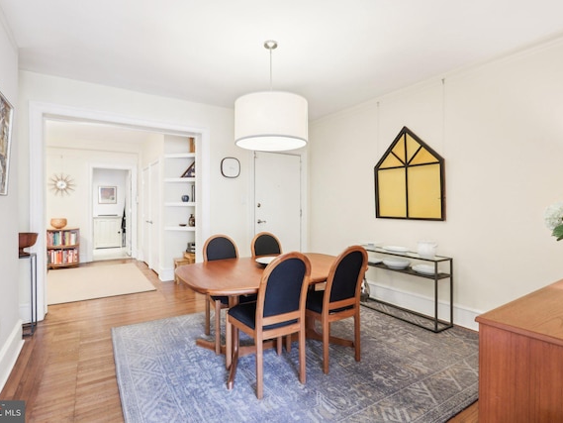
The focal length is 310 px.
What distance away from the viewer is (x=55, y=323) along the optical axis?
10.0ft

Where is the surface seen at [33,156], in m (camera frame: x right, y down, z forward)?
(-2.54, -0.57, 3.08)

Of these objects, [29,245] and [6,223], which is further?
[29,245]

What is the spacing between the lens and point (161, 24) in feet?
7.46

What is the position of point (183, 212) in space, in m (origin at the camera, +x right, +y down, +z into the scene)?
(-1.63, 0.02, 5.07)

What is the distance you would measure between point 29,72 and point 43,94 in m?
0.23

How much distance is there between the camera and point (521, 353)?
112 centimetres

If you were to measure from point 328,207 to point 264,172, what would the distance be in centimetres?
111

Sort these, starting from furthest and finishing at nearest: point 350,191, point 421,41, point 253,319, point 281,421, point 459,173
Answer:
point 350,191
point 459,173
point 421,41
point 253,319
point 281,421

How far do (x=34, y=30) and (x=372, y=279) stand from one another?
13.8 feet

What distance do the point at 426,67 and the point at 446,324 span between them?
252cm

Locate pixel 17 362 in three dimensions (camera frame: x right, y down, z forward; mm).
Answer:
(-2006, 1141, 2286)

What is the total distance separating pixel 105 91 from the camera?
3428 mm

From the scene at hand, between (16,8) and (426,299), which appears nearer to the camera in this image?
(16,8)

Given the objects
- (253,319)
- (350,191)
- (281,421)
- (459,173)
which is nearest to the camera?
(281,421)

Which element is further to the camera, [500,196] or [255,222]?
[255,222]

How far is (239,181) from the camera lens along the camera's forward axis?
4450mm

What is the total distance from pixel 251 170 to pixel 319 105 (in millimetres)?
1319

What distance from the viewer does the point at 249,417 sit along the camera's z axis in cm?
171

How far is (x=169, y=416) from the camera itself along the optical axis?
1713mm

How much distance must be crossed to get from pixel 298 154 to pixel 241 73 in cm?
205

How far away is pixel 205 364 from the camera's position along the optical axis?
7.51ft

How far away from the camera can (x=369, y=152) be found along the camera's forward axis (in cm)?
400
